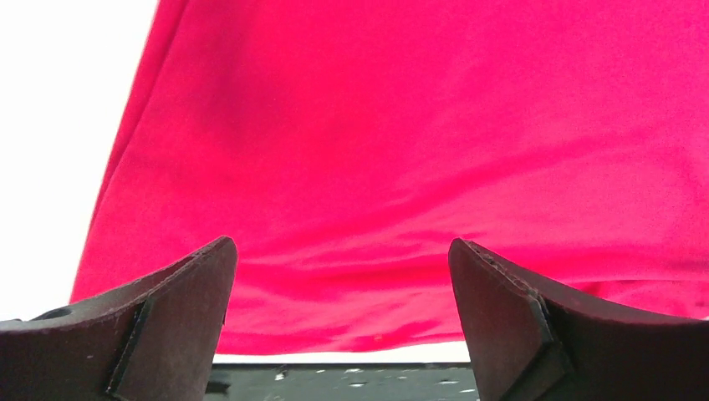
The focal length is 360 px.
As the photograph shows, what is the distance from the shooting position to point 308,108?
170mm

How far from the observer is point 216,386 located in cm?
23.9

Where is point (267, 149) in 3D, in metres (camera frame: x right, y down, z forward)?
(-0.042, -0.025, 0.176)

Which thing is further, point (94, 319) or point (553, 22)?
point (553, 22)

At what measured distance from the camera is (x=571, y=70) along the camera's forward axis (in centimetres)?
20.0

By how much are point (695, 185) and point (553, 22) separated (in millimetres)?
202

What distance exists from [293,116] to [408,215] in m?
0.092

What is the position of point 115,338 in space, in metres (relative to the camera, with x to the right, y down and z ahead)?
(-0.047, 0.027, 0.070)

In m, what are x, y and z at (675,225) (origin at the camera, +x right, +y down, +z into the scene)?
(0.265, 0.020, 0.294)

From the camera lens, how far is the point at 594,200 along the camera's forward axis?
0.264 m

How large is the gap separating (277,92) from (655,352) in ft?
0.501

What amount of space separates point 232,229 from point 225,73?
7.9 centimetres

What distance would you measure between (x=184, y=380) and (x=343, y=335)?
17.0 cm

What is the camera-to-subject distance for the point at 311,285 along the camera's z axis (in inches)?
8.83

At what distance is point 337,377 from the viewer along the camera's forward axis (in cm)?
27.7

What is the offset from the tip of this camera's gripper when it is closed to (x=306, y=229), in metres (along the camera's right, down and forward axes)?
(-0.024, -0.002, 0.054)

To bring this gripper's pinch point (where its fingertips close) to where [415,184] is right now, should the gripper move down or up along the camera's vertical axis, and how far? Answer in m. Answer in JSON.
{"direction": "up", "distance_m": 0.028}

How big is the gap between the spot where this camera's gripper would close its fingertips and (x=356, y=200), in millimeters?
58

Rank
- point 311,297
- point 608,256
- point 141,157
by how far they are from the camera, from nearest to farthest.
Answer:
point 141,157
point 311,297
point 608,256

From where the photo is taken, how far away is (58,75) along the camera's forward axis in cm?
13.8

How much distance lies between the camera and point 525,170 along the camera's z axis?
9.04 inches

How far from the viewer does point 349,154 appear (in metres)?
0.190

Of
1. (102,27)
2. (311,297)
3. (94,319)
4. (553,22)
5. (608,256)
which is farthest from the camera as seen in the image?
(608,256)

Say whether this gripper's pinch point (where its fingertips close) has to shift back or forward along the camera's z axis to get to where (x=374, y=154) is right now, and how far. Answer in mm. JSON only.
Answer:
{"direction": "forward", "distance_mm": 45}

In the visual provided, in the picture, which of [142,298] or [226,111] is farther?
[226,111]

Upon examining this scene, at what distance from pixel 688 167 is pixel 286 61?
299 millimetres

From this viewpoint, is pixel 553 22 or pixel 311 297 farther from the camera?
pixel 311 297
